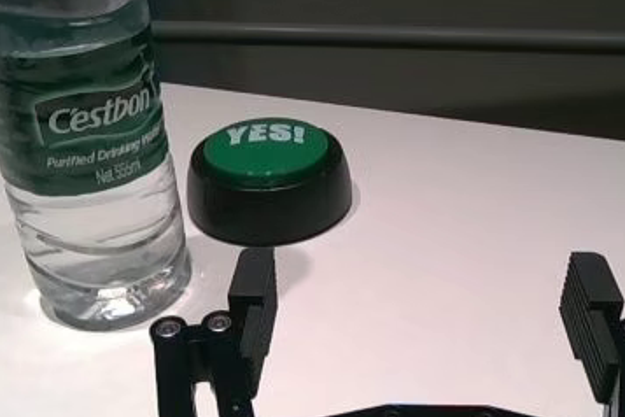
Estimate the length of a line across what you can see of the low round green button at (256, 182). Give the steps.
Real size ≈ 7.8 cm
Edges: (188, 182), (351, 182)
Apparent size = 351 - 188 = 163 px
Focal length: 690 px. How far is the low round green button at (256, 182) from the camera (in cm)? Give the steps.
Depth = focal length * real size / apparent size = 690 * 7.8 / 163 = 33.0 cm
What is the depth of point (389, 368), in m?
0.26
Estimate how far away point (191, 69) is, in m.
0.95
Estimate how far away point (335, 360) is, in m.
0.26
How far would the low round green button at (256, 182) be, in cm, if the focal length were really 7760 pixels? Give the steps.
Depth = focal length * real size / apparent size = 7760 * 7.8 / 163 = 371.3 cm
